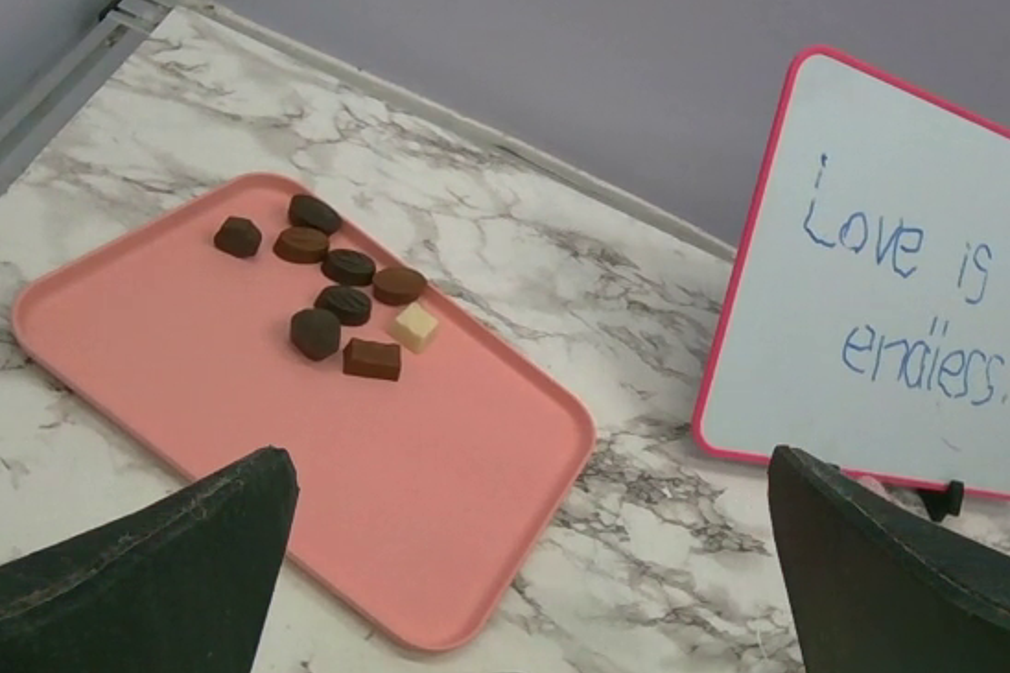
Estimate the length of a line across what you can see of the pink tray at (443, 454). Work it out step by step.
Real span: about 31.0 cm
Edge pixels: (121, 236), (528, 551)
Span in the image = sqrt((528 - 121)^2 + (551 - 236)^2) = 515 px
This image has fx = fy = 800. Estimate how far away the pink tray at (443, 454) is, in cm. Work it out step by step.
Depth = focal length * real span / span in the image = 800 * 31.0 / 515 = 48.2 cm
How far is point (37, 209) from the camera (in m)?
0.471
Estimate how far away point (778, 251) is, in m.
0.574
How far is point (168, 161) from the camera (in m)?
0.540
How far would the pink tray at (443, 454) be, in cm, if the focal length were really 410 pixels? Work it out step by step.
Depth = focal length * real span / span in the image = 410 * 31.0 / 515 = 24.7 cm
